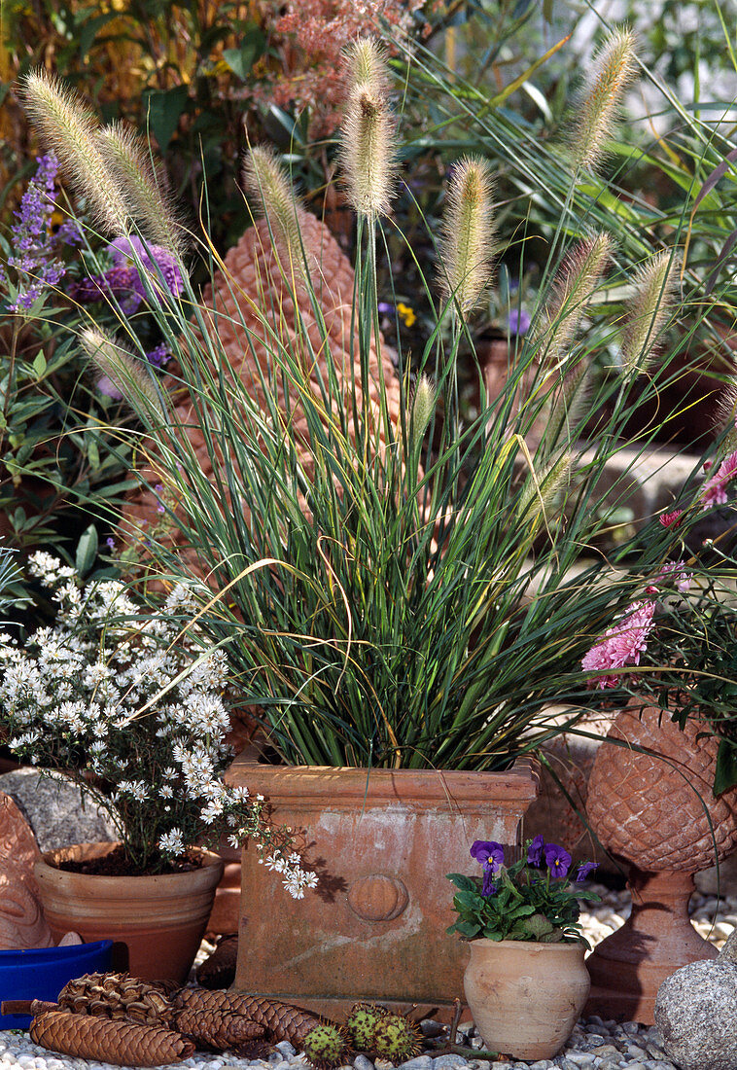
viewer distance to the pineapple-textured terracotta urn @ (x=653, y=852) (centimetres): 140
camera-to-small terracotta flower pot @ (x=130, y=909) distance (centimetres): 143
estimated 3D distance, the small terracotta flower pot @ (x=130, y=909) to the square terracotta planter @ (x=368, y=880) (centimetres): 24
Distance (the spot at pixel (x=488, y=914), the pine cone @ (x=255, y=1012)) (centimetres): 22
